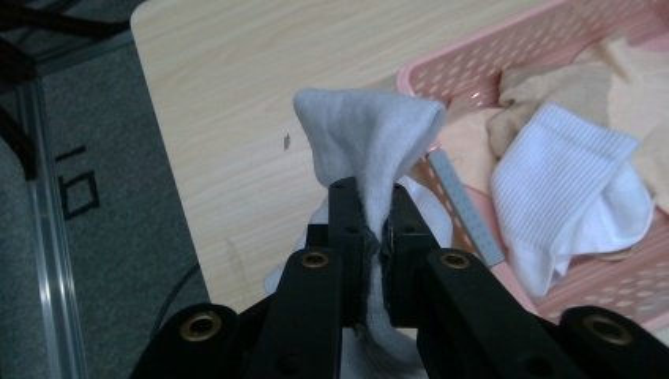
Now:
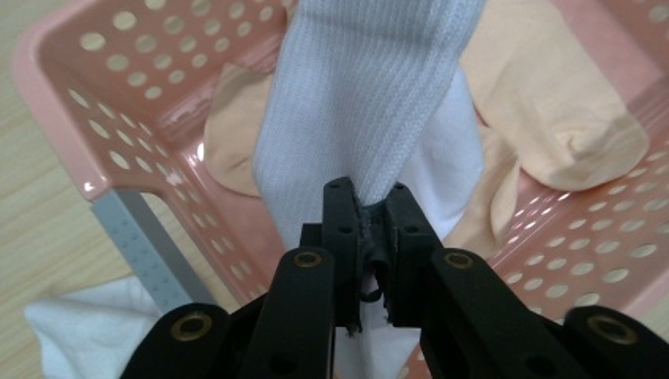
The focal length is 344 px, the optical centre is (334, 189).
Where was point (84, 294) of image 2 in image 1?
hidden
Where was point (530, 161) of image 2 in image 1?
[663, 200]
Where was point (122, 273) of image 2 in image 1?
hidden
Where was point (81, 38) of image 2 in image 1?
[420, 71]
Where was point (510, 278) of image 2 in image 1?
[640, 274]
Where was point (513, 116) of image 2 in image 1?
[653, 167]
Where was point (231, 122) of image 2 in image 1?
[452, 133]
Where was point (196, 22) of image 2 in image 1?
[462, 71]
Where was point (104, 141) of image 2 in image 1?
hidden
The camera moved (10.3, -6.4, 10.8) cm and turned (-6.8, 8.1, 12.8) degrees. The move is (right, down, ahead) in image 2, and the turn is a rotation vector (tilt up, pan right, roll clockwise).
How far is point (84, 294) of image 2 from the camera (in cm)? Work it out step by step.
In image 1: hidden, so can't triangulate
Depth by eye: about 19.2 cm
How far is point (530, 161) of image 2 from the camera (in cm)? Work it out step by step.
In image 1: (663, 200)
Lens distortion: small
Corrected for the turn = (663, 200) rotated by (6.8, -8.1, -12.8) degrees = (575, 99)
Disparity in y = 99 - 161 = -62 px
Pixels from centre = 99 - 189 = -90 px
Depth = (focal length * move down - pixels from centre * move ahead) / disparity = (344 * (-6.4) - (-90) * 10.8) / (-62) = (-2201.6 - (-972)) / (-62) = -1229.6 / (-62) = 19.8 cm
